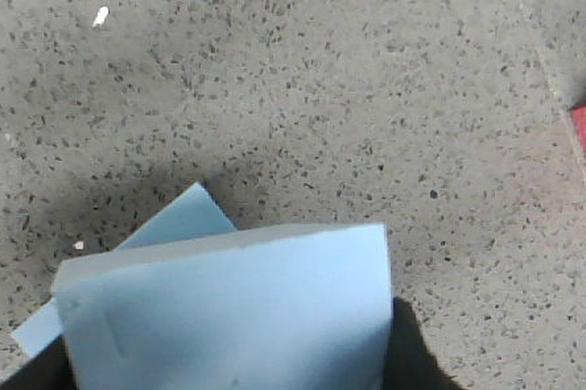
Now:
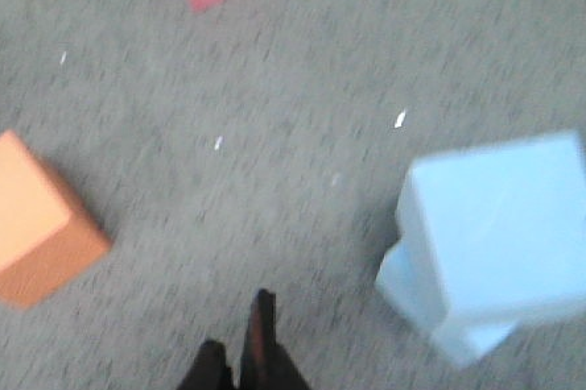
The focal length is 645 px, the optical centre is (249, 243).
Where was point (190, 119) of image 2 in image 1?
out of view
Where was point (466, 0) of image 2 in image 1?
out of view
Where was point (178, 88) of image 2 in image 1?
out of view
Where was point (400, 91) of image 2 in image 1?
out of view
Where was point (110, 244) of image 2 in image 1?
out of view
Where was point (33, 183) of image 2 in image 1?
out of view
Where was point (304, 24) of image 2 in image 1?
out of view
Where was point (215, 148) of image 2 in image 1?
out of view
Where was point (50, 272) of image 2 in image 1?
out of view
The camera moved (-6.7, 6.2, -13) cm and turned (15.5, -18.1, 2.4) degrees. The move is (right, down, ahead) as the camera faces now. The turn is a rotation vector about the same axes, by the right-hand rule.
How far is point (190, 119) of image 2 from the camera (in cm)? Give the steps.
In image 1: out of view, so can't triangulate
Estimated depth ~ 38.6 cm
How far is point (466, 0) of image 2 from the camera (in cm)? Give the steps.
In image 1: out of view, so can't triangulate
Estimated depth ~ 38.6 cm
